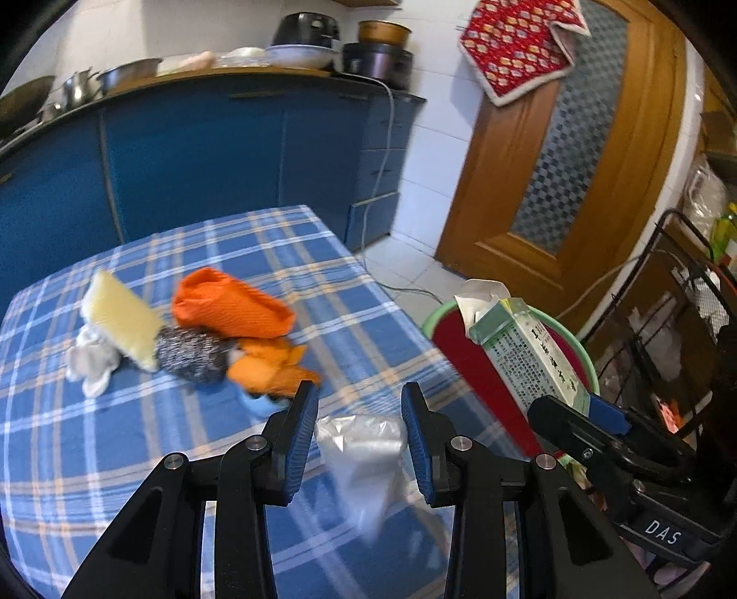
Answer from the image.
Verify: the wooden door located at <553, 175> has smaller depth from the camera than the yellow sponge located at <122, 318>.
No
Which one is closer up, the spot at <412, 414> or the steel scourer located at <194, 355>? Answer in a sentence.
The spot at <412, 414> is nearer.
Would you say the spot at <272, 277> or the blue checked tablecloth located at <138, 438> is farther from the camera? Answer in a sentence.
My answer is the spot at <272, 277>.
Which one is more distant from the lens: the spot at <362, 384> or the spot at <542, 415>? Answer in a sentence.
The more distant is the spot at <362, 384>.
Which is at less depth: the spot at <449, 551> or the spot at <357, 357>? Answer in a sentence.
I'd say the spot at <449, 551>.
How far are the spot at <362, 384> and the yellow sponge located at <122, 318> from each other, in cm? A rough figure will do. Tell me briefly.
20 centimeters
